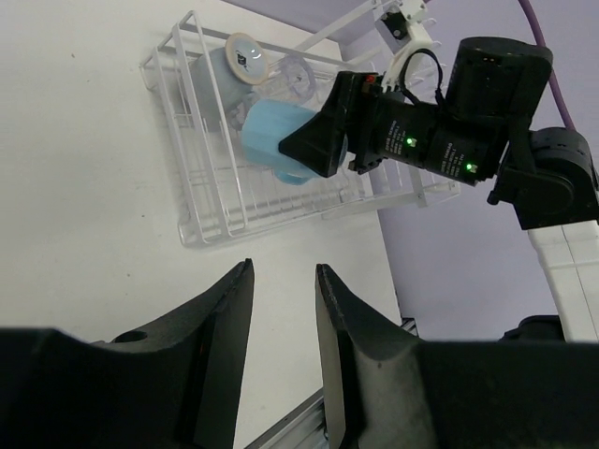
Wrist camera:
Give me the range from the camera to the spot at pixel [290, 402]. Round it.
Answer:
59 cm
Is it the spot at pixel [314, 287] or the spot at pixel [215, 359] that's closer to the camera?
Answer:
the spot at pixel [215, 359]
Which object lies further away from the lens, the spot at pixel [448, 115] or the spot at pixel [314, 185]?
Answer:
the spot at pixel [314, 185]
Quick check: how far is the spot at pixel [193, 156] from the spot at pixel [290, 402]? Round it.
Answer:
42 cm
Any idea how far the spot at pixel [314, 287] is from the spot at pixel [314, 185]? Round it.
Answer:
20 cm
